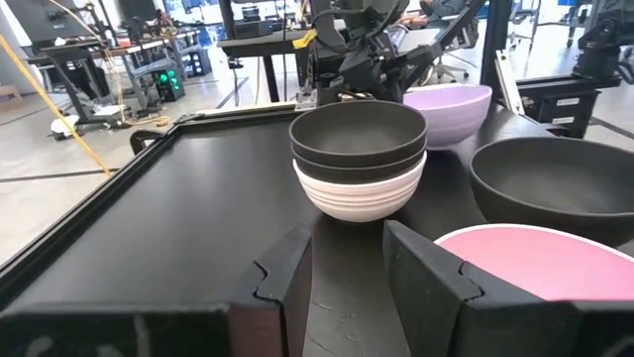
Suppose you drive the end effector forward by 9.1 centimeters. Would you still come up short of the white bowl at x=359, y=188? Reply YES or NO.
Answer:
YES
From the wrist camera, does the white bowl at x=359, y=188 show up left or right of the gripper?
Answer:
right
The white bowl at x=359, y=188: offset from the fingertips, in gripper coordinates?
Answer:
right: 2.7 centimeters; down: 5.6 centimeters; forward: 19.0 centimeters
